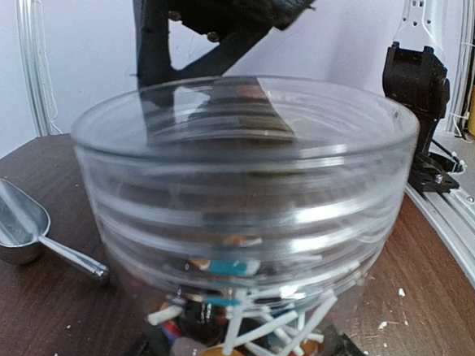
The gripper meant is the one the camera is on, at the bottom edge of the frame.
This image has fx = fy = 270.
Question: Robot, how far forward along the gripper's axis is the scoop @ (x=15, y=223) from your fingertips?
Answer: 0.093 meters

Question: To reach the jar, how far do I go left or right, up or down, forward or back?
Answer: left: 0.001 meters; up: 0.053 meters; back: 0.030 meters

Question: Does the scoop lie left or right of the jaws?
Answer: left

